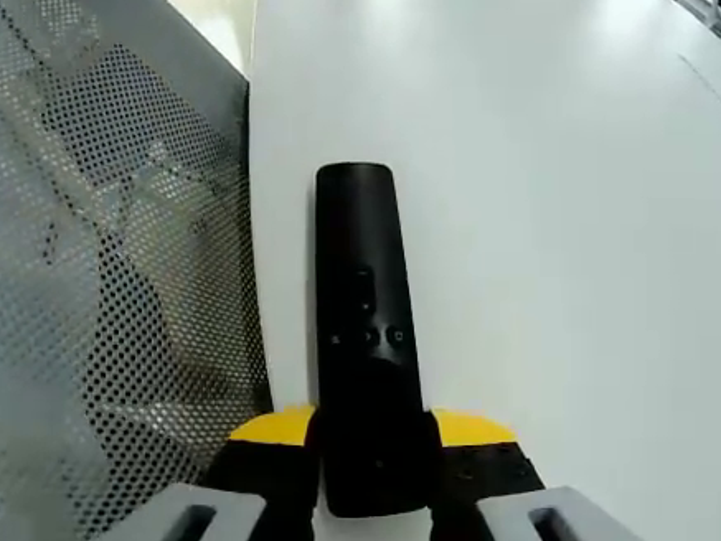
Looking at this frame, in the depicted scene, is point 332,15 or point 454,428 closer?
point 454,428

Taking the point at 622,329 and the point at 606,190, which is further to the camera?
the point at 606,190

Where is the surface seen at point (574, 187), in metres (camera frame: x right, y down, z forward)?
(0.126, -0.048, 0.171)

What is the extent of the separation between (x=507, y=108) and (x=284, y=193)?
0.16 meters

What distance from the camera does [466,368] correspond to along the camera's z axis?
5.37 inches

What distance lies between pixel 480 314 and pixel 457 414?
0.06m

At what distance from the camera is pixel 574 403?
124mm

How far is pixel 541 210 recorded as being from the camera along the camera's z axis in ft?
0.55

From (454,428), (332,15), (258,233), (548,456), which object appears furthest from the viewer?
(332,15)

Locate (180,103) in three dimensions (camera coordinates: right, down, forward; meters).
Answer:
(-0.114, -0.103, 0.179)

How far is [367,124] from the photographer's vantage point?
0.20 metres

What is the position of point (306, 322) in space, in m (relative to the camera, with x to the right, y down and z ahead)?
(-0.024, 0.023, 0.148)

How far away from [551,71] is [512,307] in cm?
21.6

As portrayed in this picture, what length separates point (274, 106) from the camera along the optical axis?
0.692 feet

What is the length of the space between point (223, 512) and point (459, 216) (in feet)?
0.51

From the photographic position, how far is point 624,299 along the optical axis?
14.1cm

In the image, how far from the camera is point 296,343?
14.4cm

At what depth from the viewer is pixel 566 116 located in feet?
0.65

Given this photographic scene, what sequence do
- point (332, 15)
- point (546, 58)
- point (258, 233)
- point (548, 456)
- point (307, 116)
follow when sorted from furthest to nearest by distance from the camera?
point (332, 15) > point (546, 58) > point (307, 116) > point (258, 233) > point (548, 456)

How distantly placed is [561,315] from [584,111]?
0.17 meters

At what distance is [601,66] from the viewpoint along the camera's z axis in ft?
0.75

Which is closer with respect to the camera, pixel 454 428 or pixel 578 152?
pixel 454 428

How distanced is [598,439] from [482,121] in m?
0.19
